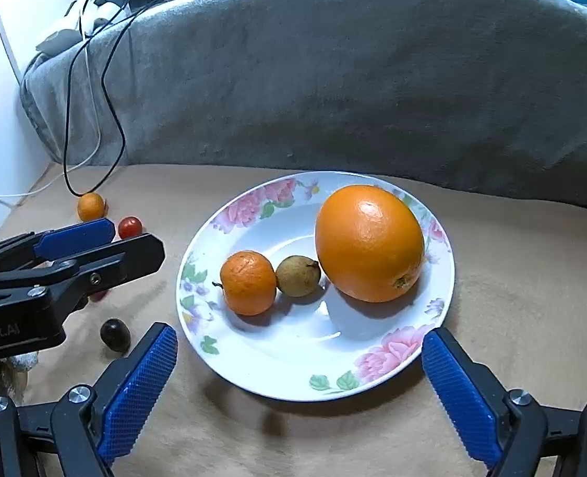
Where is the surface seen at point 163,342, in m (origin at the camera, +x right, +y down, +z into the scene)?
(-0.045, 0.036, 0.100)

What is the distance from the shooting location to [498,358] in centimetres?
15.5

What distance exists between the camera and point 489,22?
15.3 cm

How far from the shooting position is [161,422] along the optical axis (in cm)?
16.4

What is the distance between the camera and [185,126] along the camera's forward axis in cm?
32.1

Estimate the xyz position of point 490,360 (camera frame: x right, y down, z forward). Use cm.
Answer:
(11.6, 7.2, 15.5)

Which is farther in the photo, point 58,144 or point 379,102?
point 58,144

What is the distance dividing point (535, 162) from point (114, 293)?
0.38 meters

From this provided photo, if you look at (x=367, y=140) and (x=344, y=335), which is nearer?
(x=344, y=335)

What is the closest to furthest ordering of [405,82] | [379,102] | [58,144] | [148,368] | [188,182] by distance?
[148,368], [405,82], [379,102], [188,182], [58,144]

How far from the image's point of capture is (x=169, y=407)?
171 mm

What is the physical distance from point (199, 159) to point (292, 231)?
0.18 metres

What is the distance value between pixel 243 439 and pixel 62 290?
12.3 centimetres

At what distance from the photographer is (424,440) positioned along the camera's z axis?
133 millimetres

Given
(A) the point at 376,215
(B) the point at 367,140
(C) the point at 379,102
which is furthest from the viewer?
(B) the point at 367,140

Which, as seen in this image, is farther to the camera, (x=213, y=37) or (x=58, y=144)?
(x=58, y=144)

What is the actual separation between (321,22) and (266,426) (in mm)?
270

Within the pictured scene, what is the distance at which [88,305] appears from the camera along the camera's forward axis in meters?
0.24

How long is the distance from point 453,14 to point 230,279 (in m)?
0.23

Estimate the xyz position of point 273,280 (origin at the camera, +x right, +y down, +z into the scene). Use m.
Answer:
(-0.012, 0.025, 0.189)

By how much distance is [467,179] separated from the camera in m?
0.26

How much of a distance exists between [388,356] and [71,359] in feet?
0.77

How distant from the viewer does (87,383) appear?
18.6 centimetres
